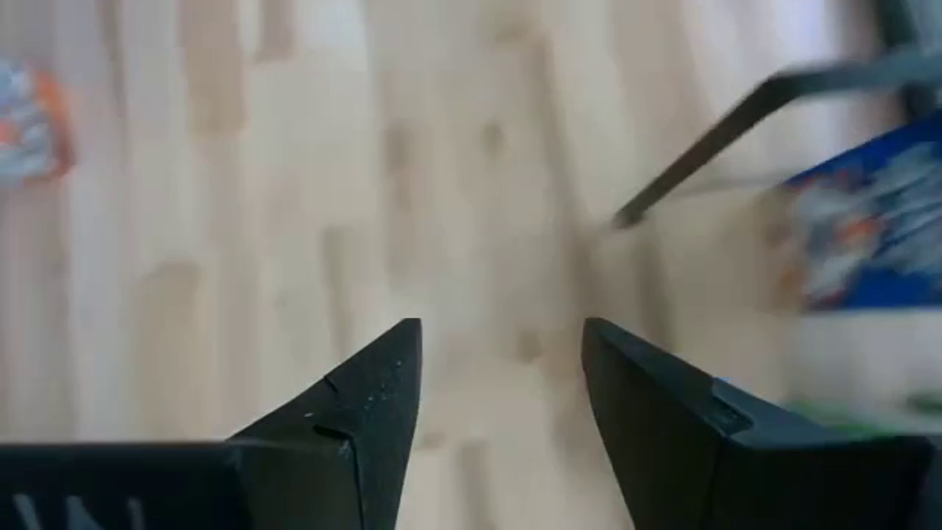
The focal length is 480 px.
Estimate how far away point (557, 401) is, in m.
0.311
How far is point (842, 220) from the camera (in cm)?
21.4
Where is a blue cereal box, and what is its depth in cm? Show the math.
Pixel: (858, 227)
Edges: (857, 147), (857, 308)
Apparent span = 308 - 147 = 161 px
Actual span: about 6.9 cm
Distance from the camera = focal length * actual span / apparent span = 480 * 6.9 / 161 = 20.6 cm
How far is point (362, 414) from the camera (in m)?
0.065
